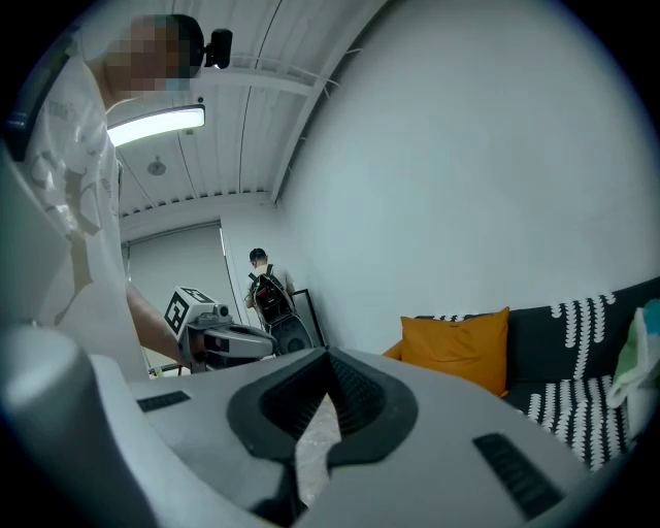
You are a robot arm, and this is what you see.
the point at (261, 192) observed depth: 2334 millimetres
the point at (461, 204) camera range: 564 millimetres
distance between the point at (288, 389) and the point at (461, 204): 869 millimetres
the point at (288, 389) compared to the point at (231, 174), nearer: The point at (288, 389)
